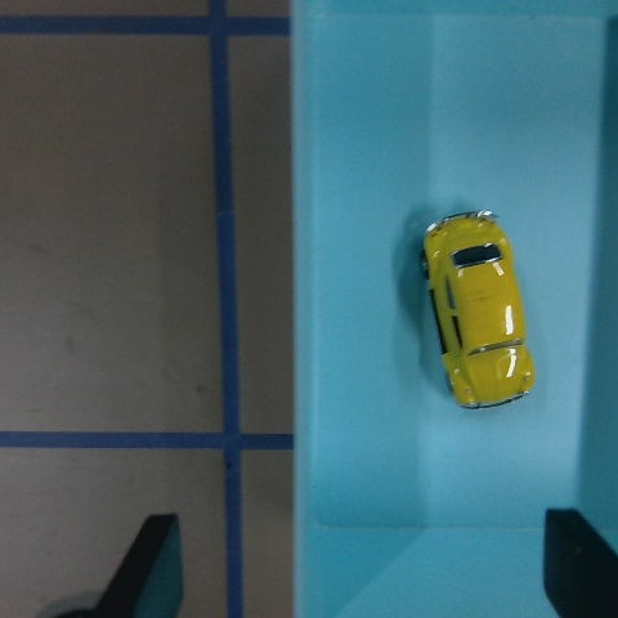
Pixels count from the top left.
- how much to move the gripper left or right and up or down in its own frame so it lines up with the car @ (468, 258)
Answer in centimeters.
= 6.8 right, then 7.1 up
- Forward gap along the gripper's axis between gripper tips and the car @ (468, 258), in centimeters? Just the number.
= 15.8
